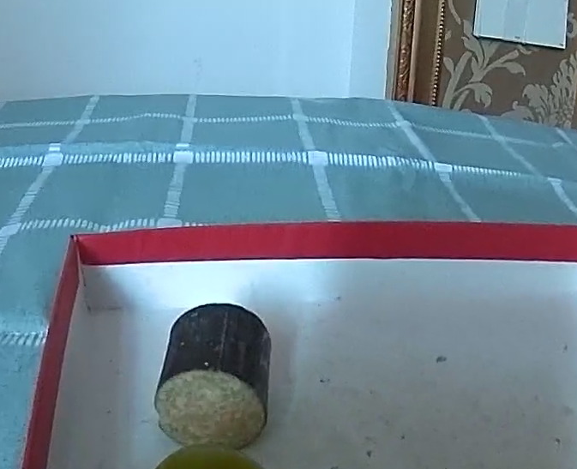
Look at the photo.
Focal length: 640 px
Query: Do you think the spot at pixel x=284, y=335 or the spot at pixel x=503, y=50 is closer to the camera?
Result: the spot at pixel x=284, y=335
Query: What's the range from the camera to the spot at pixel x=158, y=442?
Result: 190 millimetres
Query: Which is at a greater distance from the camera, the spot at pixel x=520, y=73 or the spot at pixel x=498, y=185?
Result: the spot at pixel x=520, y=73
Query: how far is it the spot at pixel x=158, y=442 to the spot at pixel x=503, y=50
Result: 818 millimetres
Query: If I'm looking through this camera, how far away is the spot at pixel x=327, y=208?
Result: 373 millimetres
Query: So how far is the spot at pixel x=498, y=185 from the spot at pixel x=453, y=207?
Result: 67 millimetres
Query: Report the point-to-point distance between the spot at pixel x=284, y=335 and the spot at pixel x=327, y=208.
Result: 140 millimetres
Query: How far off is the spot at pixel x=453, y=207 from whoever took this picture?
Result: 392 millimetres
